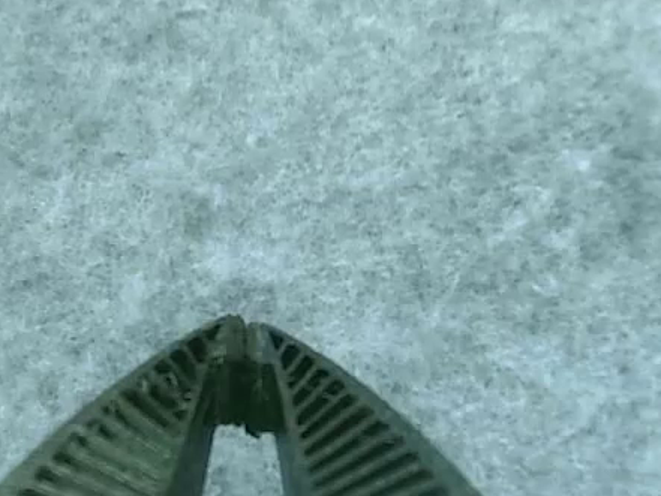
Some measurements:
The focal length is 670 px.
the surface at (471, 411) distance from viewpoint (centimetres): 13.7
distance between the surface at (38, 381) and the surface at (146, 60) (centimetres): 7.7
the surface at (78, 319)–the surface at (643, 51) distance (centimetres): 13.1
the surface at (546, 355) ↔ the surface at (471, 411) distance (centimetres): 1.8
